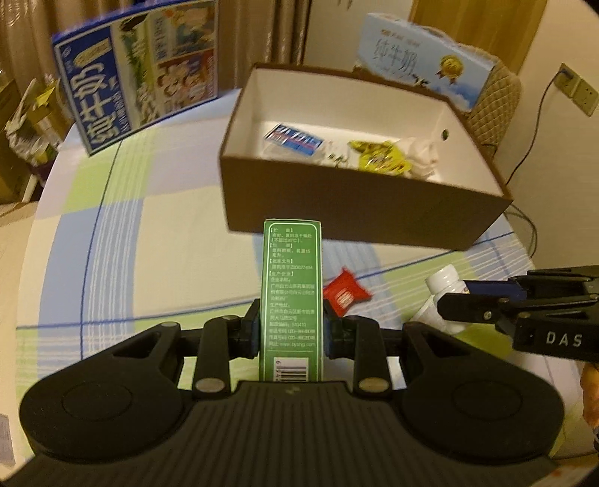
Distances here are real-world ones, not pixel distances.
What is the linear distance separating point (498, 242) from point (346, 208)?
0.302 meters

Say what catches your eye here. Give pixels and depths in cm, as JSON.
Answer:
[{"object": "green medicine carton", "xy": [292, 284], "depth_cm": 13.2}]

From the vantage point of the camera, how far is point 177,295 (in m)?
0.280

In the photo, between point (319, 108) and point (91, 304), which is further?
point (319, 108)

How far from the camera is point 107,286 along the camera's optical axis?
0.270 m

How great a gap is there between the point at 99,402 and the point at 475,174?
44.2 centimetres

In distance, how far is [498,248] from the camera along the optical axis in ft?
1.204

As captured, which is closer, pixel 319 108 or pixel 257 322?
pixel 257 322

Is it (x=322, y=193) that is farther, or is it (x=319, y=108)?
(x=319, y=108)

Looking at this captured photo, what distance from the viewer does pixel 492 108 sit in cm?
63.5

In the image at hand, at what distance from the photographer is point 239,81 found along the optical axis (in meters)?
1.339

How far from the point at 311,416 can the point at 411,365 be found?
0.129ft

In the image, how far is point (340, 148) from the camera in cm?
40.1

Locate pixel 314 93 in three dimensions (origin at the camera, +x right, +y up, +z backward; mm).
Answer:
(35, 236, -413)

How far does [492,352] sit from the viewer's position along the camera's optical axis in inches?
10.55

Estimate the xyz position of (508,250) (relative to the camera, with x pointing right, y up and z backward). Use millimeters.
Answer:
(365, -22, -367)

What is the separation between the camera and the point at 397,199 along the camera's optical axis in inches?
10.65

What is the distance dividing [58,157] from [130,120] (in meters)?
0.170
